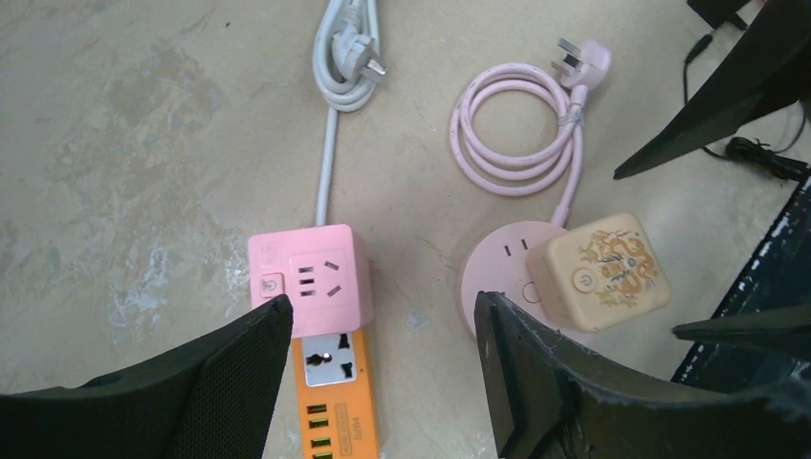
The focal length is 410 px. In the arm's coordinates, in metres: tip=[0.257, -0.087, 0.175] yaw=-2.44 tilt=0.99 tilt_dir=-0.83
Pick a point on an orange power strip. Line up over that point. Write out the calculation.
Orange power strip: pixel (336, 406)
Going straight down, the gripper lands at: (408, 297)
Offset right in the picture ≈ -0.045 m
Offset up in the picture ≈ -0.072 m
Picture right, in the arm's axes = (cos(yaw), sin(yaw)) = (cos(-2.44), sin(-2.44)) = (-0.764, -0.645)
Picture up, in the arm's axes = (-sin(yaw), cos(yaw)) = (0.645, -0.764)
Move = offset right × picture right + offset up × picture up = -0.045 × (-0.764, -0.645) + (-0.072) × (0.645, -0.764) = (-0.012, 0.084) m
New position = tip + move = (0.257, -0.087) + (-0.012, 0.084) = (0.245, -0.003) m
Distance to move = √((-0.012)² + 0.084²) = 0.085 m
Lined up before moving (within 0.02 m)? 0.085 ≥ 0.02, so no
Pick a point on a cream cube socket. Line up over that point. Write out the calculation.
Cream cube socket: pixel (595, 268)
Going straight down, the gripper lands at: (408, 297)
Offset right in the picture ≈ 0.106 m
Offset up in the picture ≈ 0.017 m
Picture right, in the arm's axes = (cos(yaw), sin(yaw)) = (cos(-2.44), sin(-2.44)) = (-0.764, -0.645)
Picture up, in the arm's axes = (-sin(yaw), cos(yaw)) = (0.645, -0.764)
Move = offset right × picture right + offset up × picture up = 0.106 × (-0.764, -0.645) + 0.017 × (0.645, -0.764) = (-0.070, -0.081) m
New position = tip + move = (0.257, -0.087) + (-0.070, -0.081) = (0.187, -0.168) m
Distance to move = √((-0.070)² + (-0.081)²) = 0.107 m
Lined up before moving (within 0.02 m)? 0.107 ≥ 0.02, so no
